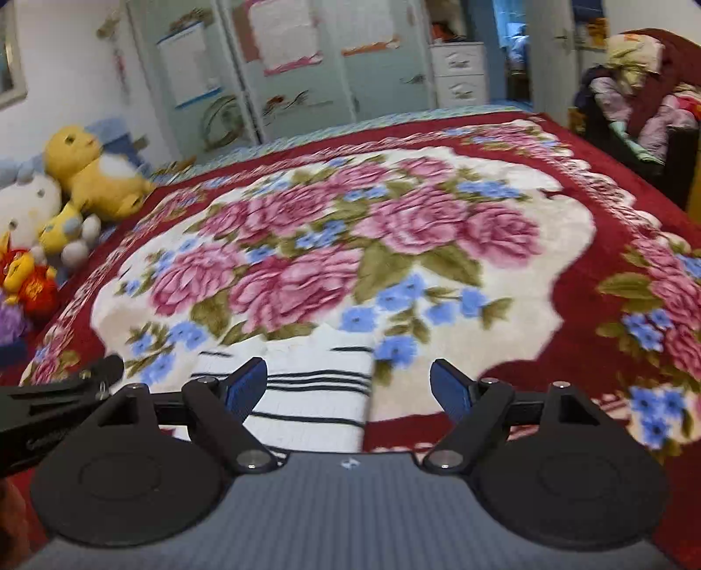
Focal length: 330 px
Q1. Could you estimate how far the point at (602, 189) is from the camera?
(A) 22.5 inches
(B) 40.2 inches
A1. A

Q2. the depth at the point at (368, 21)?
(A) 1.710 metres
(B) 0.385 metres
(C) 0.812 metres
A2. A

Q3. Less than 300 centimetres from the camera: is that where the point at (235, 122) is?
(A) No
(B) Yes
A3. B

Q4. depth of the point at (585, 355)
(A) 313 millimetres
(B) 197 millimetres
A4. A

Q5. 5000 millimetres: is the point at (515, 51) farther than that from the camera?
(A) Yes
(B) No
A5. B

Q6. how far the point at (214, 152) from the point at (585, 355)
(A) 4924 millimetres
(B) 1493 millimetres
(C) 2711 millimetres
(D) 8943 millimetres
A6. C

